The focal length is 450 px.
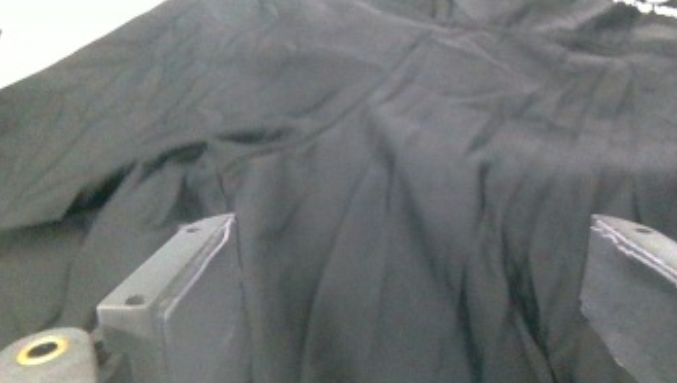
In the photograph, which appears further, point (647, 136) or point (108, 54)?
point (108, 54)

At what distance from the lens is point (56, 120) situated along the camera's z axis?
261 millimetres

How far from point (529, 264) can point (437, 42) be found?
0.501 ft

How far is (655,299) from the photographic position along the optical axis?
0.073 meters

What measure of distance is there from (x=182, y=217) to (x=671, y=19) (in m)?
0.286

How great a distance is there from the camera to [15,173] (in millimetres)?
235

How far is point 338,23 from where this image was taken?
28.9 cm

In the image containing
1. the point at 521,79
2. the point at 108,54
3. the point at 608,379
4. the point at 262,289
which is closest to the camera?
the point at 608,379

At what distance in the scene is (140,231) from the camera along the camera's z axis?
20.0cm

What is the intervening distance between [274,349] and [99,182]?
0.129 m

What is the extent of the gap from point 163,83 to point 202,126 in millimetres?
53

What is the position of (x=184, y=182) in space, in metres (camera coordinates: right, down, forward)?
(-0.072, -0.004, 0.216)

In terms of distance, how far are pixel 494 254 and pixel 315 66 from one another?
152 millimetres

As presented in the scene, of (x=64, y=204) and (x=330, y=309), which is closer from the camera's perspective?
(x=330, y=309)

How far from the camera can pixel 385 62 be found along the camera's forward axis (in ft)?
0.838

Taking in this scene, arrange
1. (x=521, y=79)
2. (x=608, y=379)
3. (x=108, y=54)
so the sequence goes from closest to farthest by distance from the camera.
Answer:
(x=608, y=379) → (x=521, y=79) → (x=108, y=54)

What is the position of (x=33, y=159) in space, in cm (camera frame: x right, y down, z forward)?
(-15.7, -1.6, 24.2)

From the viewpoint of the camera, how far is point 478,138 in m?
0.207

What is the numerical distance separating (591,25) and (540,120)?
9.2 cm

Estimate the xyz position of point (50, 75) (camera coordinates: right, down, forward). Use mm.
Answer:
(-178, -72, 293)

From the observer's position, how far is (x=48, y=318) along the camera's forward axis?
0.181 m

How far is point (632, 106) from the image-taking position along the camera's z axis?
207 mm
